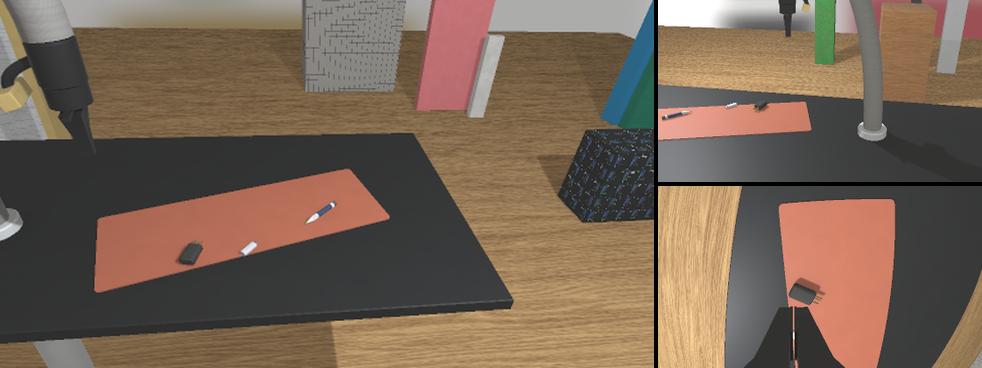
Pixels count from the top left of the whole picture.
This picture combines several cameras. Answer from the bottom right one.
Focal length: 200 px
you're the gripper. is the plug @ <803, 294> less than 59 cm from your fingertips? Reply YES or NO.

YES.

